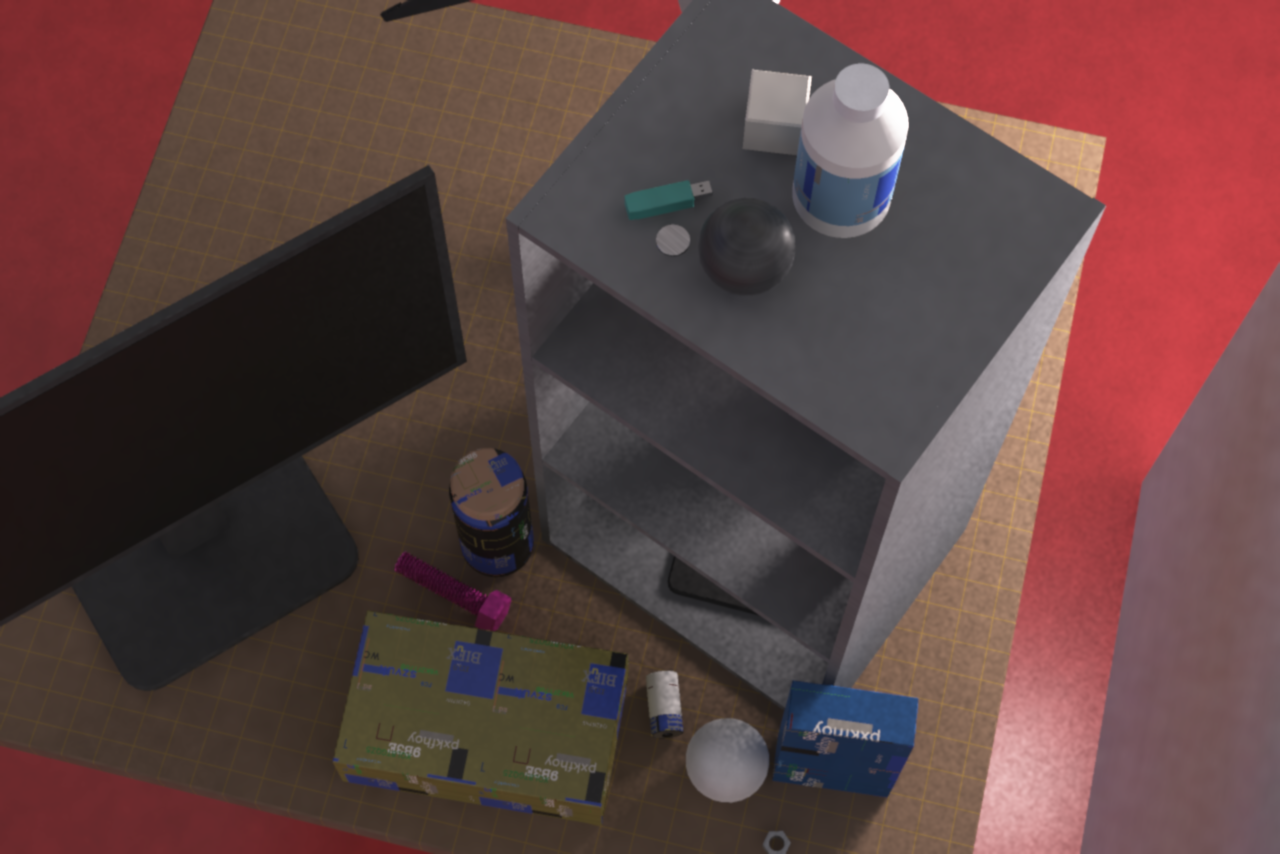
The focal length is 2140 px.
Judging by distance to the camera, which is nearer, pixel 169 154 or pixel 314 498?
pixel 314 498

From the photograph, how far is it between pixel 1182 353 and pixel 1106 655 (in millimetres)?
423

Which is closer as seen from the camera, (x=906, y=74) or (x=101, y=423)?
(x=101, y=423)

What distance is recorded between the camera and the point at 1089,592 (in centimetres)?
263.3

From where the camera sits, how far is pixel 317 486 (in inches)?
71.91

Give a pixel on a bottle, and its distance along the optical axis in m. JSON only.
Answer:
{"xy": [849, 153], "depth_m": 1.195}

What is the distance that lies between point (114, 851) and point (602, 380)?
1.321 meters

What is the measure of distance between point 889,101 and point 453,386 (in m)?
0.756

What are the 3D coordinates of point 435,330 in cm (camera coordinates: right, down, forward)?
(-16.2, -7.6, 169.5)

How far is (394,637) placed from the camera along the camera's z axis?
1.716 m

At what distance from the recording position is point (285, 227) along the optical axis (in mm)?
1931

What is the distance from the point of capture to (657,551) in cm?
180.7

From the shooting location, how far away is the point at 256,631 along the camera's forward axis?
5.848 feet

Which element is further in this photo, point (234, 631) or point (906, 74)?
point (906, 74)

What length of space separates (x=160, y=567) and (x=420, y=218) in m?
0.453

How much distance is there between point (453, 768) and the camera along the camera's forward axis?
1.676 metres

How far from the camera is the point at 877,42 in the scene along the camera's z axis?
2.930 m

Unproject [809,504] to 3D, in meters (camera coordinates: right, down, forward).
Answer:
(0.112, 0.051, 1.417)

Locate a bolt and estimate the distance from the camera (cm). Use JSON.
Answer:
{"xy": [456, 592], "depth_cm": 177.8}
